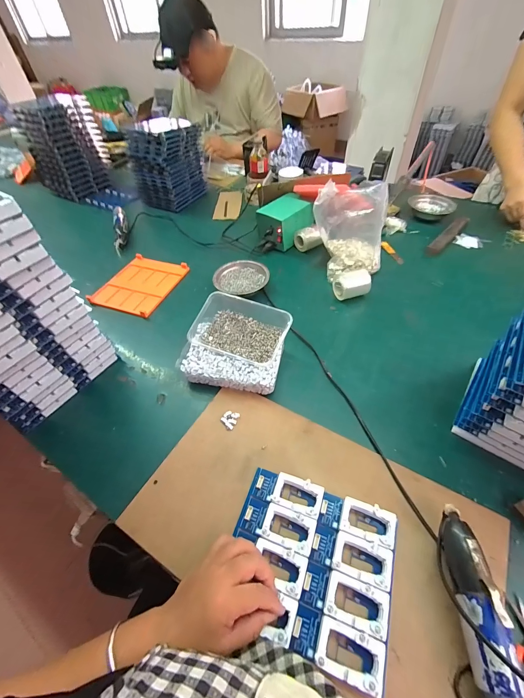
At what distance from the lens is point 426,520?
0.364 metres

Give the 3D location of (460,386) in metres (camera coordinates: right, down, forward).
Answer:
(0.338, 0.064, 0.495)

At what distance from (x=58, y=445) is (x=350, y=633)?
0.498 m

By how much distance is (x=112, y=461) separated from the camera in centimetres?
47.6

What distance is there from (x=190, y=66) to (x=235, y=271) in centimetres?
96.5

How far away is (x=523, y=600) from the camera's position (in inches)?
12.46

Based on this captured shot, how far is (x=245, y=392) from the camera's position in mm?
509

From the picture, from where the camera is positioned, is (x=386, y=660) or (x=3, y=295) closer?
(x=386, y=660)

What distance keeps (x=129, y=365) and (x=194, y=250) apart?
40.5cm

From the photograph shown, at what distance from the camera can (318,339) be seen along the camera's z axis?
57.1cm

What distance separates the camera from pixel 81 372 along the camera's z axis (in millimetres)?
520

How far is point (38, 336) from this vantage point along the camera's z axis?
1.416 ft

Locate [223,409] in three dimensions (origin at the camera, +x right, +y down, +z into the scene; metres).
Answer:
(-0.064, 0.101, 0.483)

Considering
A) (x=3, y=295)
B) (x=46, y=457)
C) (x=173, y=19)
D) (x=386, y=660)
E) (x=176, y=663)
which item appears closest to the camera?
(x=176, y=663)

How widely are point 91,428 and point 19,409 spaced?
0.353ft

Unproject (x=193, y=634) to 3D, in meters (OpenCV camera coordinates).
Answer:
(-0.065, 0.268, 0.271)

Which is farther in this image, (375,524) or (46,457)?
(46,457)

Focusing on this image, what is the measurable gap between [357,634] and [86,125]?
1498mm

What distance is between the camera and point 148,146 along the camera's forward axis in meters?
0.857

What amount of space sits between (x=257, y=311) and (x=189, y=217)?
63.0 cm

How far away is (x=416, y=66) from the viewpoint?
61.83 inches

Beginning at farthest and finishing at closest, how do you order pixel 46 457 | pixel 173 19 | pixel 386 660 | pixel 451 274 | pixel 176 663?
pixel 173 19
pixel 451 274
pixel 46 457
pixel 386 660
pixel 176 663

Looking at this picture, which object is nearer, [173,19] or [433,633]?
[433,633]
